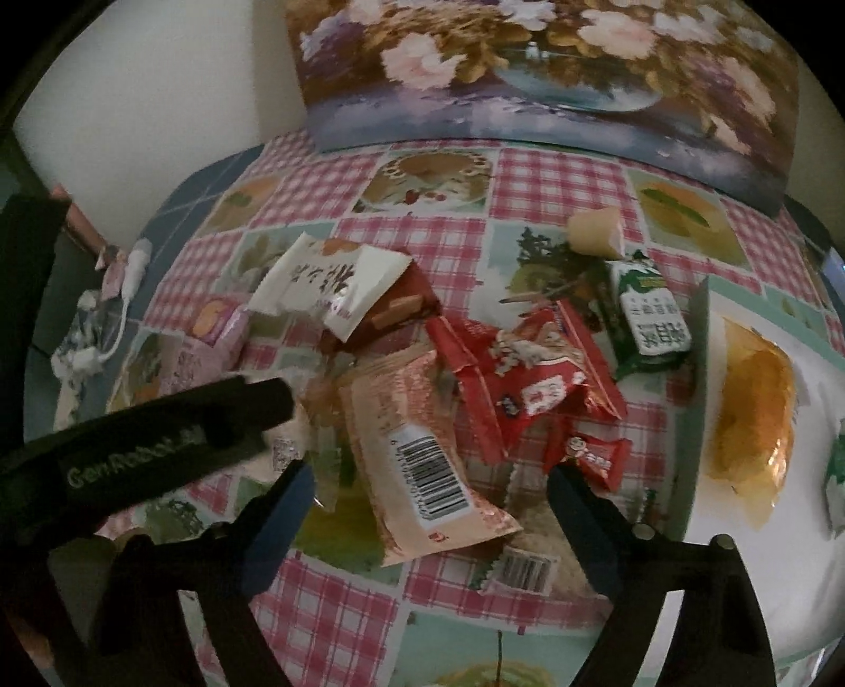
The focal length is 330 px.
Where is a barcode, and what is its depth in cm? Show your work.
Location: (438, 497)
Endpoints: (408, 487), (452, 468)
Size in the image = sqrt((452 - 408)^2 + (487 - 468)^2) = 48 px
Actual size: about 1.8 cm
Depth = focal length * actual size / size in the image = 330 * 1.8 / 48 = 12.4 cm
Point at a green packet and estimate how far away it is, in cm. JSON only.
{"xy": [640, 313], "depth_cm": 14.2}
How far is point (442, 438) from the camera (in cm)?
12.6
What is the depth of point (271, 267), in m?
0.246
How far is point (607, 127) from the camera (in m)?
0.216
